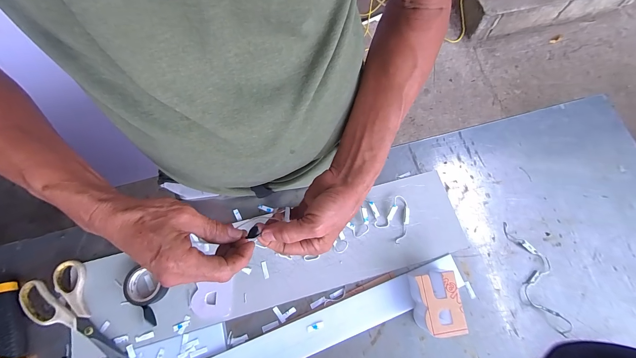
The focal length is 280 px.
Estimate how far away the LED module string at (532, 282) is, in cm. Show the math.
Endpoints: (503, 222), (567, 336)
Real span ~ 20.5 cm
Span in the image = sqrt((567 - 503)**2 + (336 - 222)**2) = 131 px
Depth = focal length * real span / span in the image = 280 * 20.5 / 131 = 43.8 cm
